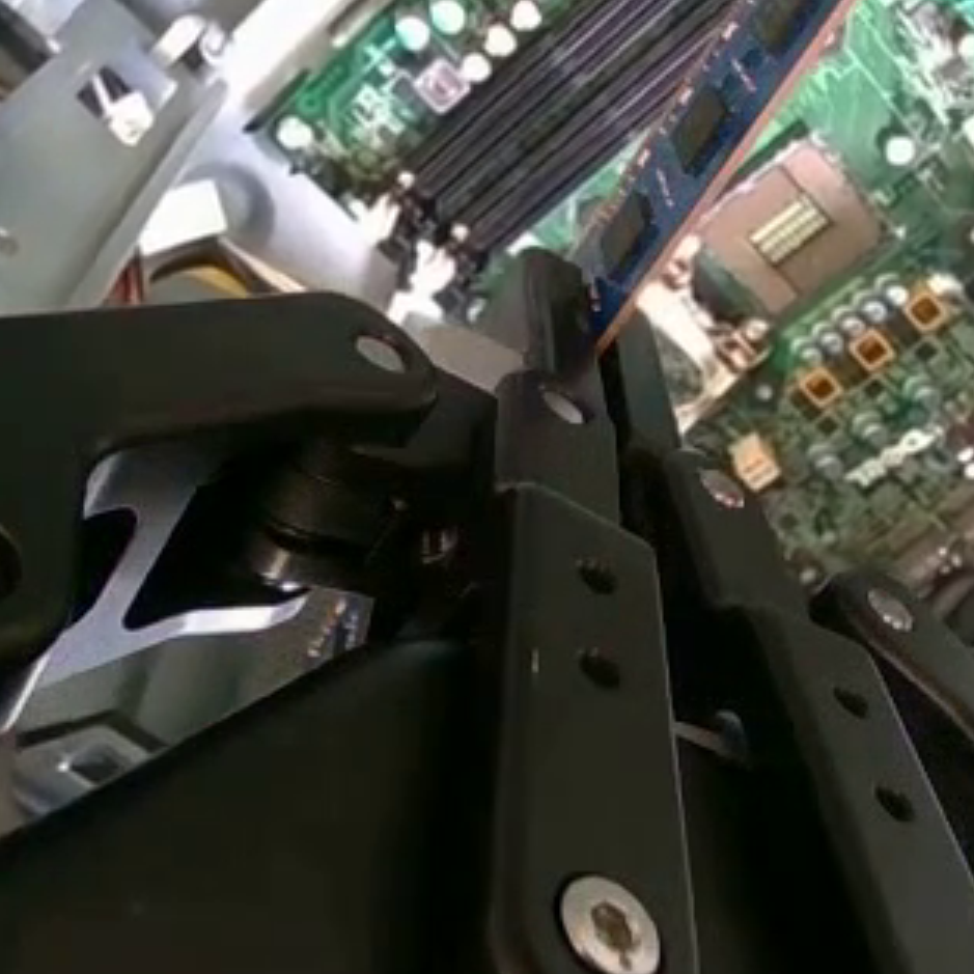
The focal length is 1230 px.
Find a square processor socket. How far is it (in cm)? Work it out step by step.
Position in the image: (801, 225)
Edges: (733, 277), (852, 182)
Apparent size = sqrt((852 - 733)**2 + (277 - 182)**2) = 152 px
Actual size ~ 4.1 cm
Depth = focal length * actual size / apparent size = 1230 * 4.1 / 152 = 33.2 cm
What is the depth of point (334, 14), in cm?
31.9
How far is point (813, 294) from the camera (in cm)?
35.1
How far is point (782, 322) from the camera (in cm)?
35.5
